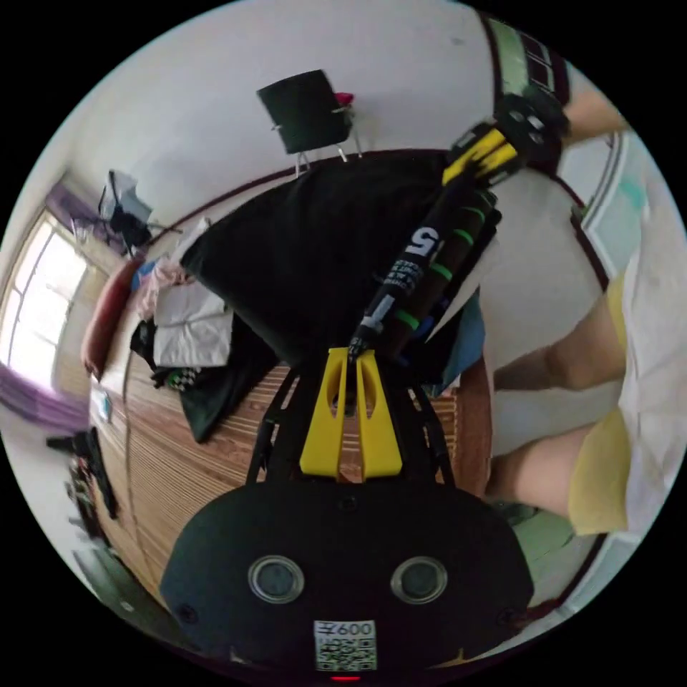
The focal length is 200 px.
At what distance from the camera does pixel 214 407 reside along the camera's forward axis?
2.203 feet
